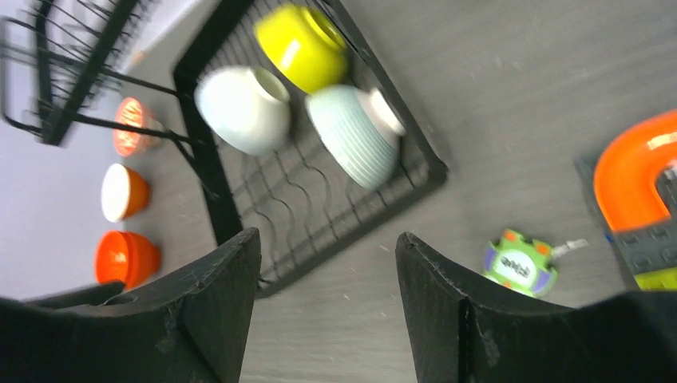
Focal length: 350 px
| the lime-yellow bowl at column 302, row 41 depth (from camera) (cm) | 34.1 |
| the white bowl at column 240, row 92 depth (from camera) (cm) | 38.5 |
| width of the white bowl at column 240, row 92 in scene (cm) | 11.2 |
